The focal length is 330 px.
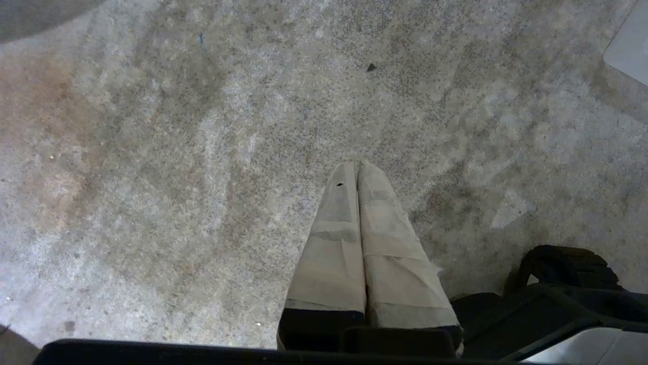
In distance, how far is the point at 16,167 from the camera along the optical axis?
0.52 meters

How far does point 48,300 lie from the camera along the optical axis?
571 millimetres

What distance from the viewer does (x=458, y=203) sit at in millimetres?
515

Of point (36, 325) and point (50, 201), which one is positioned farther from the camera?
point (36, 325)

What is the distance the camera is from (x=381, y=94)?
0.49 meters

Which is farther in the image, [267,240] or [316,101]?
[267,240]

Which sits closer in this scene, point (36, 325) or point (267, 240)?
point (267, 240)

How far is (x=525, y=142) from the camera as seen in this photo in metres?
0.49

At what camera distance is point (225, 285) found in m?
0.55

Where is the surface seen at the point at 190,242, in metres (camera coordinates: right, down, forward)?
(-0.218, 0.087, 0.538)

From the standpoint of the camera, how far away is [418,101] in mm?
486

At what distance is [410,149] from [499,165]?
14.0 cm

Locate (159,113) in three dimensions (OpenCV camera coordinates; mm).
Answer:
(-250, -115, 499)

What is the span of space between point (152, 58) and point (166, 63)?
2.3cm

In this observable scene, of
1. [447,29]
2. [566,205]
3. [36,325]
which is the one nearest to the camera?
[447,29]

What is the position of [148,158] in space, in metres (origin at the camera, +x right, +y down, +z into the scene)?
(-0.275, -0.047, 0.513)

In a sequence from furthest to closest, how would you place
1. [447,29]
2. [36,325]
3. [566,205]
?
[36,325]
[566,205]
[447,29]

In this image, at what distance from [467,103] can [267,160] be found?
313 millimetres

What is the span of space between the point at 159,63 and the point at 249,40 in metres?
0.14

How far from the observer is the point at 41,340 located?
589mm

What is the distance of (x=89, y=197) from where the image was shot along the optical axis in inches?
20.84

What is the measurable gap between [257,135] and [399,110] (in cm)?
21.8

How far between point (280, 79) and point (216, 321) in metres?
0.42
